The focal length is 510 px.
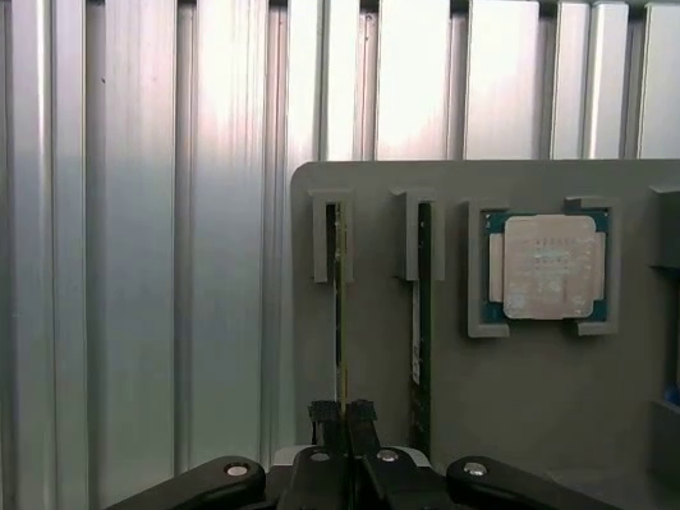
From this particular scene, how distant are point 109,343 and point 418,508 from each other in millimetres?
180

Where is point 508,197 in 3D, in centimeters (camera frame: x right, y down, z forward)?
(7.2, -2.5, 22.1)

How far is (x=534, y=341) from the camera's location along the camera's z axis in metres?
0.225

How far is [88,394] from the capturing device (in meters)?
0.222

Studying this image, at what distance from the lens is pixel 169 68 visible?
0.218 meters

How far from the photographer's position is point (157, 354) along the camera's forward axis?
0.223 m

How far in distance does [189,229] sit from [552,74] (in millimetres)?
177

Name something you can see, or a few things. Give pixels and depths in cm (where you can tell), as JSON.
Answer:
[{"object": "square processor", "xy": [546, 266], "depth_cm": 21.1}, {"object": "ram", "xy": [341, 322]}]

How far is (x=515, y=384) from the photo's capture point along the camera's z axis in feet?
0.741

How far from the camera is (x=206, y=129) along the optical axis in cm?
22.0

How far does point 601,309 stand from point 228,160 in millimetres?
173

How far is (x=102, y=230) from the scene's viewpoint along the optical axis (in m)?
0.219

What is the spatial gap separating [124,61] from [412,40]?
0.127m

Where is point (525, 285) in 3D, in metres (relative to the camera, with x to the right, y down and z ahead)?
(0.077, 0.013, 0.211)

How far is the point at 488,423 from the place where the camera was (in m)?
0.226
